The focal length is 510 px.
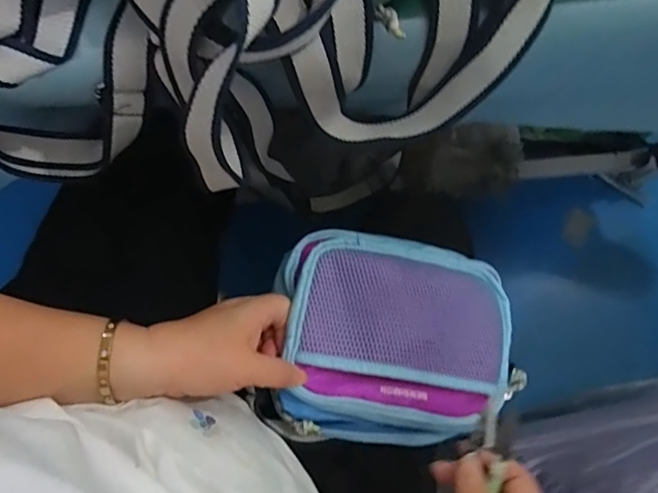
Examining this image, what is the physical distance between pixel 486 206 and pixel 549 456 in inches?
19.36

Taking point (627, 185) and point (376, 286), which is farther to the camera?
point (627, 185)

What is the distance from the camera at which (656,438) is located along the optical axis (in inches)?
26.43

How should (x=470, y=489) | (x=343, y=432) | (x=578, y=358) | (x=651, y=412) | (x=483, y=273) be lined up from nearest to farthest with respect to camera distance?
(x=470, y=489), (x=343, y=432), (x=483, y=273), (x=651, y=412), (x=578, y=358)

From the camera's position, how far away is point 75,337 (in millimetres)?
321

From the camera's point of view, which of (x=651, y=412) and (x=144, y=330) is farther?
(x=651, y=412)

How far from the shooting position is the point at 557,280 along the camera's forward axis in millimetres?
1050

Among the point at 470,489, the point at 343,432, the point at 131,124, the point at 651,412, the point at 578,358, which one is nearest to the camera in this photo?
the point at 470,489

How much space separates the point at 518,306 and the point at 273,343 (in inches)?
29.77

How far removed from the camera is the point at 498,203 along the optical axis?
3.393 ft

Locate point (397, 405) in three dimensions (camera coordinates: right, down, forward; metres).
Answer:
(0.054, 0.126, 0.402)

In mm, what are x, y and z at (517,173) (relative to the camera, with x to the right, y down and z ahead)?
(351, -137, 947)

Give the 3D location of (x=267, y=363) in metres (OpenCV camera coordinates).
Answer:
(-0.043, 0.083, 0.360)

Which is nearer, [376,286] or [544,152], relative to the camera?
[376,286]

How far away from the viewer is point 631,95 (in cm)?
54.0

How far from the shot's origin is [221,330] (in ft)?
1.152

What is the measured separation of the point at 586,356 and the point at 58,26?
1020 mm

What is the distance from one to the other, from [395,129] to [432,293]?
0.462ft

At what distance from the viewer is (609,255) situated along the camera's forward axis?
3.477 feet

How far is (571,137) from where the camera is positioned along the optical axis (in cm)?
101.2

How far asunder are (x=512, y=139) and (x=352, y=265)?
2.346ft

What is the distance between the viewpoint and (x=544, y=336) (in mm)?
1008

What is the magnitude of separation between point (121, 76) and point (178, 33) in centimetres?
7.6
